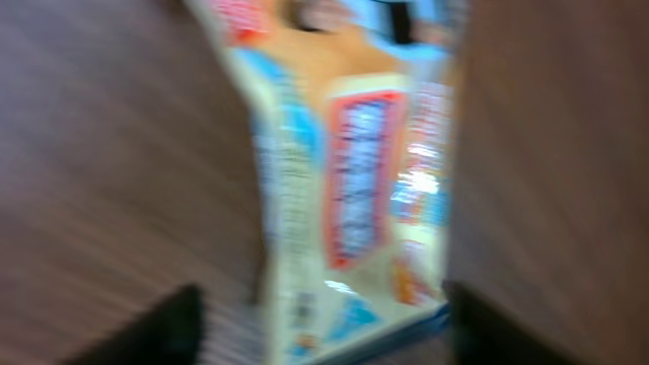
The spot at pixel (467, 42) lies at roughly 178 millimeters from the camera.
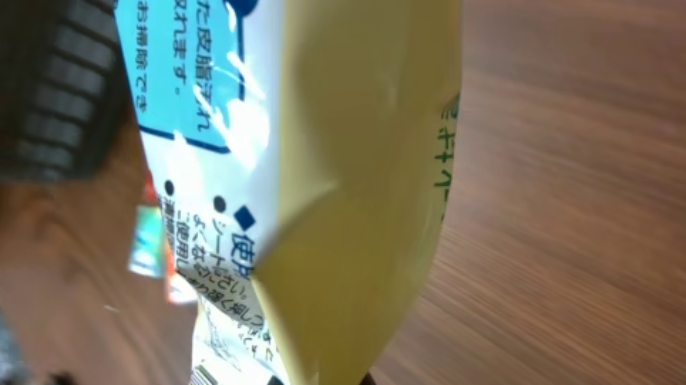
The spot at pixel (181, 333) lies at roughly 463 millimeters from the camera.
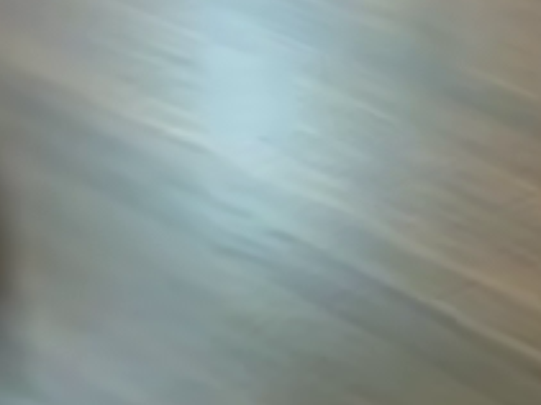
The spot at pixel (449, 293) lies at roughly 215 millimeters from the camera.
